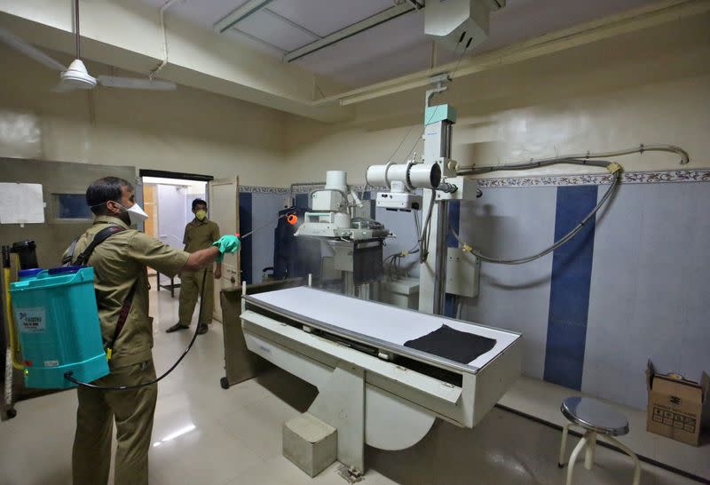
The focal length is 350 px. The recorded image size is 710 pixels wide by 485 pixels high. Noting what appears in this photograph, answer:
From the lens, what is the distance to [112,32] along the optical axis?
8.38 feet

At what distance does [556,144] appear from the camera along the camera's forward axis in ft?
9.47

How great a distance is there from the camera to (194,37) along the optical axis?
9.86 feet

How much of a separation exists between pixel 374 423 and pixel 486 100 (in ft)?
9.60

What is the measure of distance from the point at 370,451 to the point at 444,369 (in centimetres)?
97

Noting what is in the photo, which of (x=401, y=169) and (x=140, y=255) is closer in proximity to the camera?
(x=140, y=255)

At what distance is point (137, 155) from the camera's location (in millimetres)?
3926

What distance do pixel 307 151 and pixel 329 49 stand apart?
1.85 metres

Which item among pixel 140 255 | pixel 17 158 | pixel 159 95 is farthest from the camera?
pixel 159 95

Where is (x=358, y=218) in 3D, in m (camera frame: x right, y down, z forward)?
(0.03, -0.22, 3.12)

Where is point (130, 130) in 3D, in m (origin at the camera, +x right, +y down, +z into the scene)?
(-2.51, -1.25, 3.86)

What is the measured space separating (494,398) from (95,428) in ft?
6.38

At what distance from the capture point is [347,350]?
1.98m

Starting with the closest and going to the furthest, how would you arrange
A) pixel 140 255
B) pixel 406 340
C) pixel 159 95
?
1. pixel 140 255
2. pixel 406 340
3. pixel 159 95

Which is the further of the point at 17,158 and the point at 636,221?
the point at 17,158

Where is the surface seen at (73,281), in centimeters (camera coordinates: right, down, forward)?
(-109, 15, 133)

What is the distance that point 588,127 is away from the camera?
273 cm

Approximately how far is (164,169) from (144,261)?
303 centimetres

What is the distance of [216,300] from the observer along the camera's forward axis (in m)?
4.61

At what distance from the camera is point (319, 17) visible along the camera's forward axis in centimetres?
282

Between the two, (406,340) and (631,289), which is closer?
(406,340)

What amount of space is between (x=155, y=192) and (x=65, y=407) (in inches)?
191

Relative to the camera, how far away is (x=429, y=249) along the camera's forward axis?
2.86 metres
